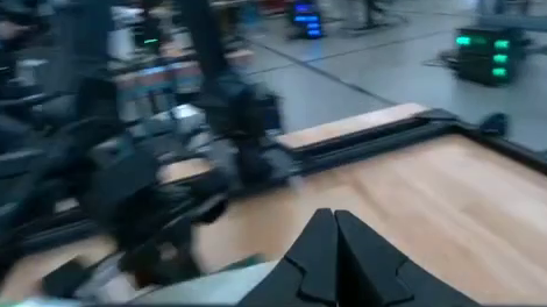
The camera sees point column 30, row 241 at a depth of 540 millimeters.
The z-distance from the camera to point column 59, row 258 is 517 millimeters.
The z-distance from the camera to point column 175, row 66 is 1675 millimeters.
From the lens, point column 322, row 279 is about 65 millimeters away.
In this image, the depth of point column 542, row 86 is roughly 2904 millimeters.
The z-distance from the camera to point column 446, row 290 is 61 millimeters.
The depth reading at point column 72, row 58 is 361 millimeters.
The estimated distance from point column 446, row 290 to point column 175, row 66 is 1723 millimeters.
